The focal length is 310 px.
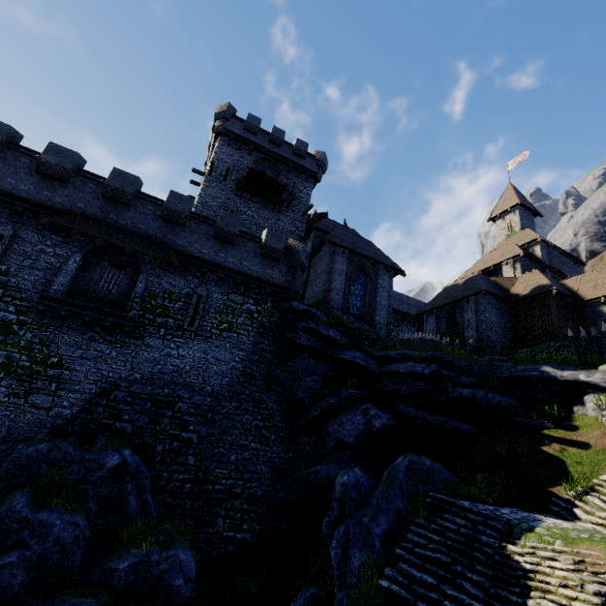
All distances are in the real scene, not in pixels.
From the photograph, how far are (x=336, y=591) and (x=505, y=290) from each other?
24.5 metres

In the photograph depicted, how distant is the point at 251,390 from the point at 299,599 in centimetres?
909

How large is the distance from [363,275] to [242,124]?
19.1 metres

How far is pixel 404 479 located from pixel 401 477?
0.14m

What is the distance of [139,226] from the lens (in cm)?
1720

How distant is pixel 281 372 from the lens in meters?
17.9

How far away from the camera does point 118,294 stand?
16.4m

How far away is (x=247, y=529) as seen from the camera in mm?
14295

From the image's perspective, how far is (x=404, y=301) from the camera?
4061 cm

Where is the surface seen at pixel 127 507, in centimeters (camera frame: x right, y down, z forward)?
(-683, 797, 1204)

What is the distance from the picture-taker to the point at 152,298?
658 inches

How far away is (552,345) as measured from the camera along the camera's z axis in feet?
66.5

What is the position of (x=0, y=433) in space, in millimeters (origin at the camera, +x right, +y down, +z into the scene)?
(-12434, 5357, 12757)

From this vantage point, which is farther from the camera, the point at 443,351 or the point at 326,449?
the point at 443,351

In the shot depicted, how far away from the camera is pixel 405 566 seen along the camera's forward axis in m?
8.23

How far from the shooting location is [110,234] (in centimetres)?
1594

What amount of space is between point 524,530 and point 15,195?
2421 cm

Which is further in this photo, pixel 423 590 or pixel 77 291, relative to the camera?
pixel 77 291

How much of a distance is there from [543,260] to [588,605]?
30.6 meters

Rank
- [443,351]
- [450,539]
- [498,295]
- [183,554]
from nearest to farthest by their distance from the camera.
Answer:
[450,539] → [183,554] → [443,351] → [498,295]

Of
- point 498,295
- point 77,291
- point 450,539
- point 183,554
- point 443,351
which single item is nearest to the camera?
point 450,539

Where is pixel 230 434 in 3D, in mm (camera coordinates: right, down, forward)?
(-3687, 6730, 15863)
